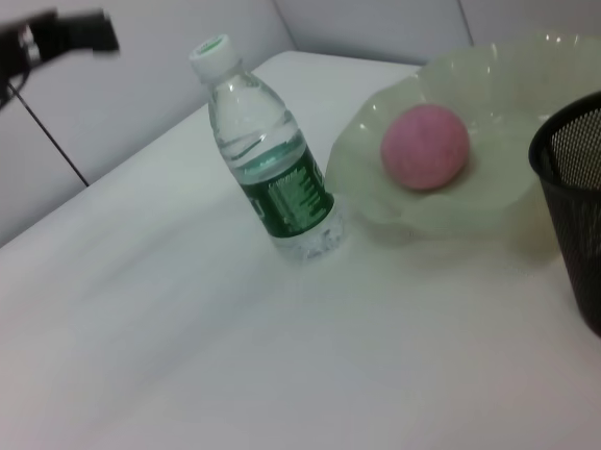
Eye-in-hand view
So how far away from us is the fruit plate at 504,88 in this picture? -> 51.2 centimetres
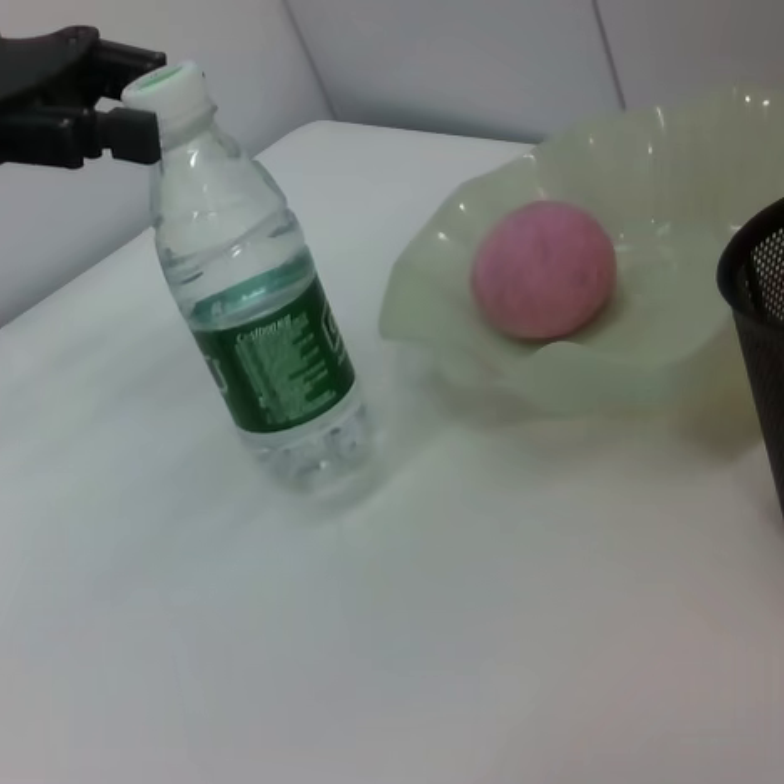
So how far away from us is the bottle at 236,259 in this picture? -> 41.2 centimetres
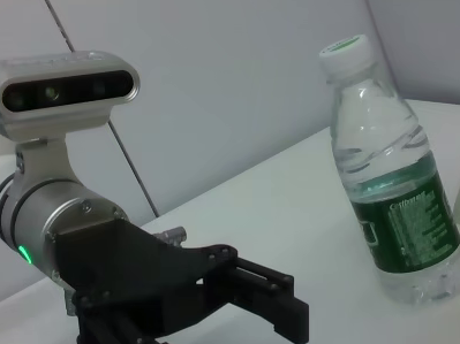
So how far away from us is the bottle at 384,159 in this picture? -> 42.3 centimetres
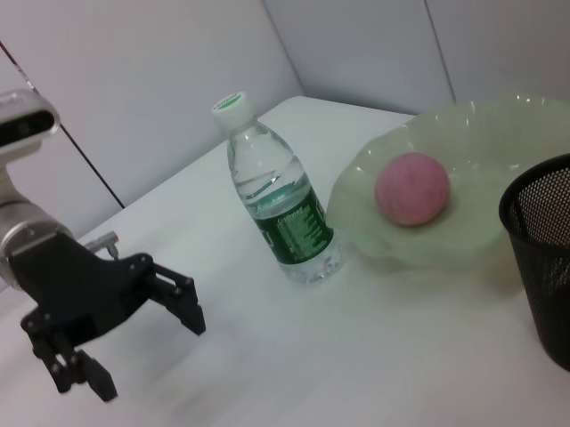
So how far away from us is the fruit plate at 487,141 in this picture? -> 50.9 centimetres
